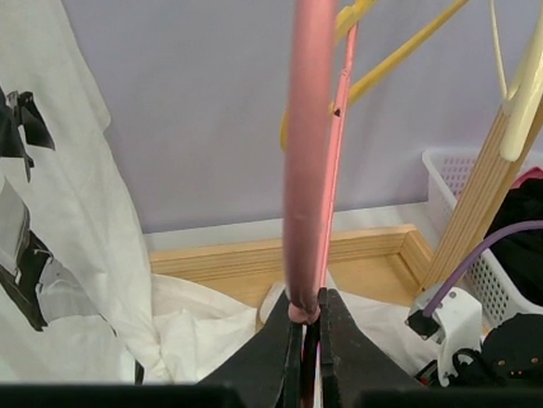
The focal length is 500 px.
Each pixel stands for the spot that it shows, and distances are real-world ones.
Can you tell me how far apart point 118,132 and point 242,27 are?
19.0 cm

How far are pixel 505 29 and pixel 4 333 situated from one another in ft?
2.268

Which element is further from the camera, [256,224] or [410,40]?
[256,224]

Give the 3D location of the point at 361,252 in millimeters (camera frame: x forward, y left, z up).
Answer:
(694, -129, -69)

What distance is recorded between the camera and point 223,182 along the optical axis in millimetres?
703

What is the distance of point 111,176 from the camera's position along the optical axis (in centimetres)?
53.7

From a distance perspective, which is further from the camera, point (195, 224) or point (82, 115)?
point (195, 224)

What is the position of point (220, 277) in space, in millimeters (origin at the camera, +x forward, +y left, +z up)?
(642, 64, -95)

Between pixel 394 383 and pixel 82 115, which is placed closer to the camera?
pixel 394 383

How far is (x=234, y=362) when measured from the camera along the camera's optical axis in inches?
3.50

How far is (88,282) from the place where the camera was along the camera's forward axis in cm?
48.3

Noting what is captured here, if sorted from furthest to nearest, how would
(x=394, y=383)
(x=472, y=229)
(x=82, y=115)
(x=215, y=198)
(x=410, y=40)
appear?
(x=215, y=198) → (x=410, y=40) → (x=472, y=229) → (x=82, y=115) → (x=394, y=383)

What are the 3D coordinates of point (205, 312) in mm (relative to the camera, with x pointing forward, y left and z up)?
(586, 77, -127)

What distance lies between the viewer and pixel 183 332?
0.528 meters

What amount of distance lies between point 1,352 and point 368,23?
0.520m

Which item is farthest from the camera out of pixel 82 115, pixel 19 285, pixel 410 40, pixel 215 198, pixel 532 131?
pixel 215 198

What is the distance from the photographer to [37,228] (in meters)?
0.353

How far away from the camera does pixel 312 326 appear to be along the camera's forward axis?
0.110 m

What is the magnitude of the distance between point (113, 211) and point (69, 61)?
155 millimetres

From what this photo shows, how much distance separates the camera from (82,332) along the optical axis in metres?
0.397

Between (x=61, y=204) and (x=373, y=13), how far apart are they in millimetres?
412

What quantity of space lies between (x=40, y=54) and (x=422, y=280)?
498 mm

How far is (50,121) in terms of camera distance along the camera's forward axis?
0.446m
